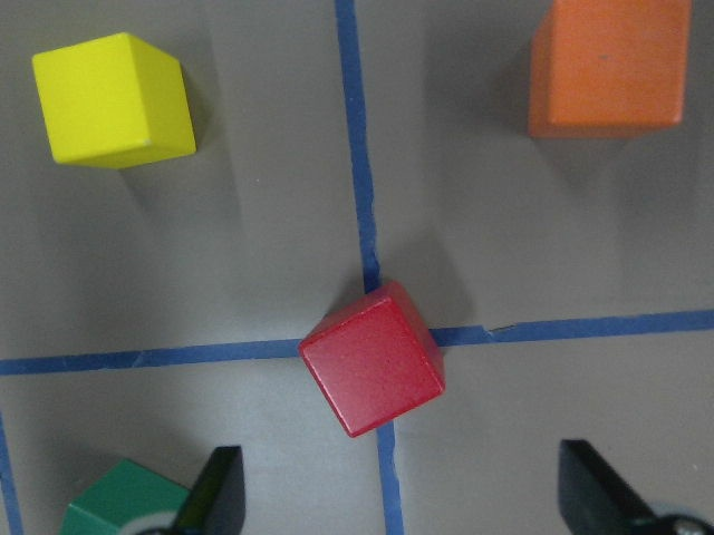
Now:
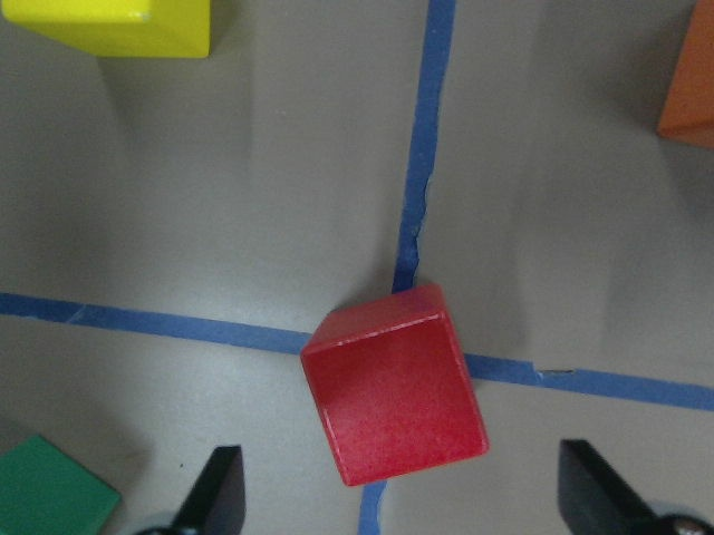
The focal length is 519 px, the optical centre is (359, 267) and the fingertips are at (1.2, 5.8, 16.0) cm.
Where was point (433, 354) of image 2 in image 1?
[389, 328]
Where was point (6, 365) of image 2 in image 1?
[92, 409]
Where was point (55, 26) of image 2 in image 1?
[88, 159]
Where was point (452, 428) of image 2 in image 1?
[414, 379]
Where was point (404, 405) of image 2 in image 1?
[377, 369]
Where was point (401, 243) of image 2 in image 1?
[363, 256]
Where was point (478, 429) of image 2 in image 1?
[432, 376]
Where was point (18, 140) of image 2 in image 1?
[74, 241]
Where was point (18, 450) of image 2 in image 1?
[112, 473]
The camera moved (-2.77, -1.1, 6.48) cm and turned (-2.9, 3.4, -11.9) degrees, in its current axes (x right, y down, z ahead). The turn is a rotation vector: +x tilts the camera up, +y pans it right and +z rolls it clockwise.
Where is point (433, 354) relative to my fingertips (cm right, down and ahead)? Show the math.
Same point in image 1: (389, 328)
Lens distortion: small
Corrected for the turn = (389, 328) rotated by (2.9, -3.4, 11.9) degrees = (348, 303)
Disparity in x = 348 − 433 = -85 px
Pixels from centre = 348 − 359 = -11 px
Depth = (focal length × move right − pixels from centre × move ahead) ÷ disparity = (519 × (-2.77) − (-11) × 6.48) ÷ (-85) = (-1437.63 − (-71.28)) ÷ (-85) = -1366.35 ÷ (-85) = 16.1 cm
Right of the camera = (x − centre x) × depth ÷ focal length = (433 − 359) × 16.1 ÷ 519 = 2.3 cm
Down from the camera = (y − centre y) × depth ÷ focal length = (354 − 267) × 16.1 ÷ 519 = 2.7 cm
Offset = (right, down, depth) − fingertips = (2.3, 2.7, 16.1) − (1.2, 5.8, 16.0) = (1.1, -3.1, 0.1) cm
Is that point where the fingertips would close? no
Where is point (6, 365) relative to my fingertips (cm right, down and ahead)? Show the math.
Same point in image 1: (92, 409)
Lens distortion: small
Corrected for the turn = (92, 409) rotated by (2.9, -3.4, 11.9) degrees = (33, 323)
Disparity in y = 323 − 365 = -42 px
Pixels from centre = 323 − 267 = 56 px
Depth = (focal length × move down − pixels from centre × move ahead) ÷ disparity = (519 × (-1.1) − 56 × 6.48) ÷ (-42) = (-570.9 − 362.88) ÷ (-42) = -933.78 ÷ (-42) = 22.2 cm
Right of the camera = (x − centre x) × depth ÷ focal length = (6 − 359) × 22.2 ÷ 519 = -15.1 cm
Down from the camera = (y − centre y) × depth ÷ focal length = (365 − 267) × 22.2 ÷ 519 = 4.2 cm
Offset = (right, down, depth) − fingertips = (-15.1, 4.2, 22.2) − (1.2, 5.8, 16.0) = (-16.3, -1.6, 6.2) cm
Is that point where the fingertips would close? no
